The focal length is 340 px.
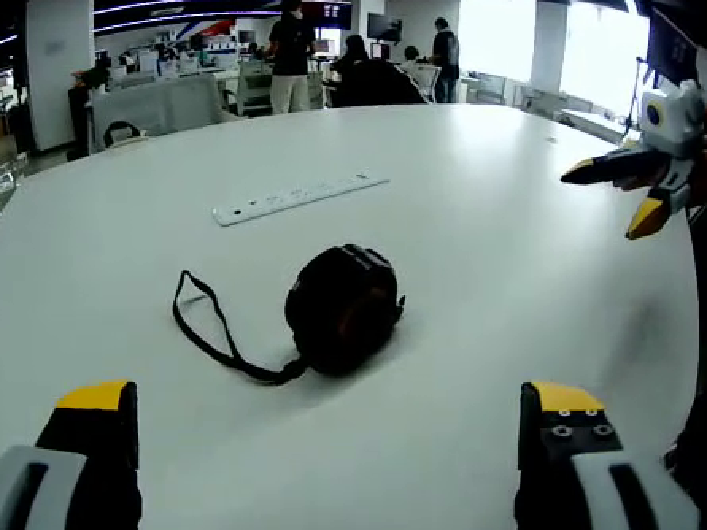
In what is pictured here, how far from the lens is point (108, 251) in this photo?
351 mm

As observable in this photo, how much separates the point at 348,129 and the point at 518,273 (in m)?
0.659

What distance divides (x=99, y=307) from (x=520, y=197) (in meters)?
0.664

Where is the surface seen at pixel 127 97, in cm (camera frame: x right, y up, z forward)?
(-68.2, 48.7, 74.2)

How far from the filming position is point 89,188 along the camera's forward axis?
1.663ft

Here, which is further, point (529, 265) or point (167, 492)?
point (529, 265)

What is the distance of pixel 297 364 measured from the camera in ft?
0.836

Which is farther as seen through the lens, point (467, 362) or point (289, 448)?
point (467, 362)

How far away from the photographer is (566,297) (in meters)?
0.334

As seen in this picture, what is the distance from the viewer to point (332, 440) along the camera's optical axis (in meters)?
0.208

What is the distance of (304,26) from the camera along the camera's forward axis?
221.6 cm

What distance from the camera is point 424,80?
3.295 meters

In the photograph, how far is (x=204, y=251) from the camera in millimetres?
371

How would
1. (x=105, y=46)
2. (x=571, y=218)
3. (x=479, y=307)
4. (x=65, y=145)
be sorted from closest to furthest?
(x=479, y=307) < (x=571, y=218) < (x=65, y=145) < (x=105, y=46)

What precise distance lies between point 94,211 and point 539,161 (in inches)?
40.33

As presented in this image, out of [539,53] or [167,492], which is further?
[539,53]

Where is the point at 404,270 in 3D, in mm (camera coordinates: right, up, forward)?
(56, -6, 367)

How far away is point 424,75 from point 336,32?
115.9 centimetres

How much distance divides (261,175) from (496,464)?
55.0cm

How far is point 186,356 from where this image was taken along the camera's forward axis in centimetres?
25.1

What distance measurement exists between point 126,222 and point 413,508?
19.46 inches

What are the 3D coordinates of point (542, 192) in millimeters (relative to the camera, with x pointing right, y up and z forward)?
(386, 137, 590)

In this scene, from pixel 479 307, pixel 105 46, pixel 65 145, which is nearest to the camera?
pixel 479 307
